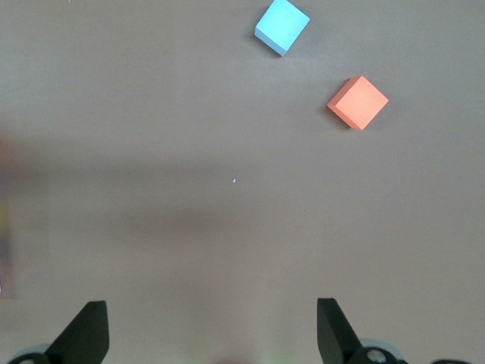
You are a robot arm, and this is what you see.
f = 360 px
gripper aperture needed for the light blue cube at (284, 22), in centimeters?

approx. 5.8 centimeters

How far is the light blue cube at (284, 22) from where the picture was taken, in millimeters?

approx. 538 millimeters

